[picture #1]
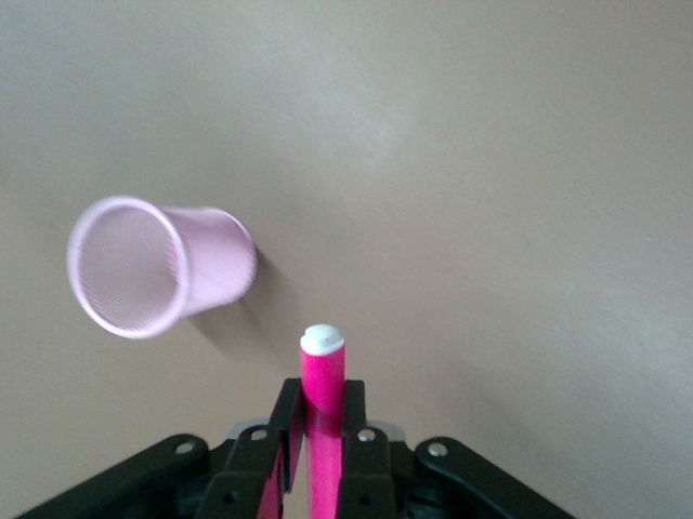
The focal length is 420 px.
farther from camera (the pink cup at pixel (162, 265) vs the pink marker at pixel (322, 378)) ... pink cup
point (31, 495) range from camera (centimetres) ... 43.6
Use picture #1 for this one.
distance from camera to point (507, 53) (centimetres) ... 28.7
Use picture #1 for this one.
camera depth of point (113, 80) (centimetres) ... 36.7
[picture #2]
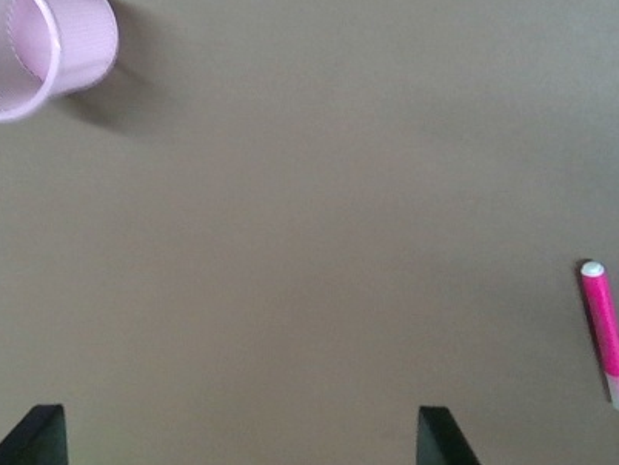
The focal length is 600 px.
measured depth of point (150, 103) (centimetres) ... 42.8
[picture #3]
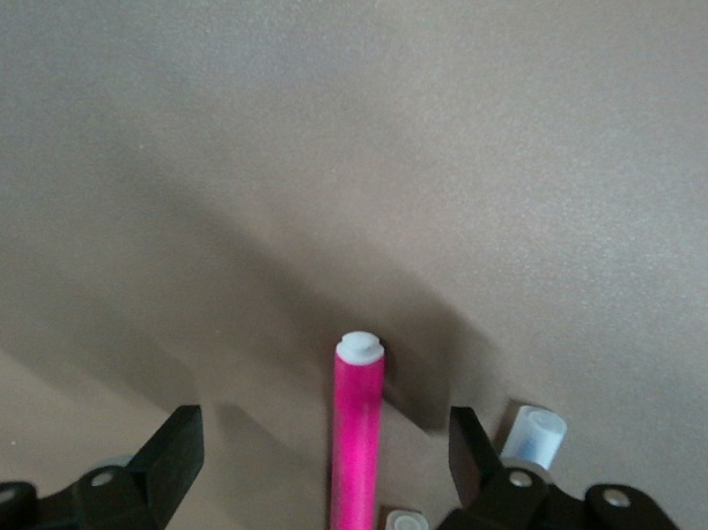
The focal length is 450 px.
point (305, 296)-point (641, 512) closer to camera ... point (641, 512)
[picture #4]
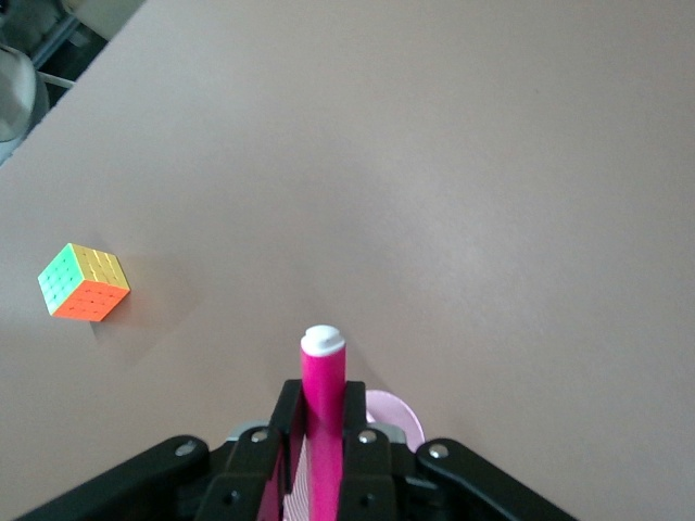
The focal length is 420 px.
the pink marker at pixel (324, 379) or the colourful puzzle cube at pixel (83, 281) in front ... pink marker
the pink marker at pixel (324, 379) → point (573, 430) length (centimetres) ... 23.2
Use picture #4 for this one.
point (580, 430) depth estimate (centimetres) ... 28.5
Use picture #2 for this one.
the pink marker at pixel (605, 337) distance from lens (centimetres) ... 46.0
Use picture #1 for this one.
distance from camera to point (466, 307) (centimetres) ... 31.1
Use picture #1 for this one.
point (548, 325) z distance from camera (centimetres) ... 29.8
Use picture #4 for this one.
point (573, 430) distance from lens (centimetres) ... 28.7
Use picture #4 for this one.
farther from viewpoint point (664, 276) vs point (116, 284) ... point (116, 284)
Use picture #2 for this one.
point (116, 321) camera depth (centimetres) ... 50.0
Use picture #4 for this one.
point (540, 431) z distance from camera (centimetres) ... 29.5
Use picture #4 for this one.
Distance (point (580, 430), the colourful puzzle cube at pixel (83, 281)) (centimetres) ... 48.1
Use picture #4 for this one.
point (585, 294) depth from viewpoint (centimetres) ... 30.3
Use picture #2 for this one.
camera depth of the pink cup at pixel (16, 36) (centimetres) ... 41.3
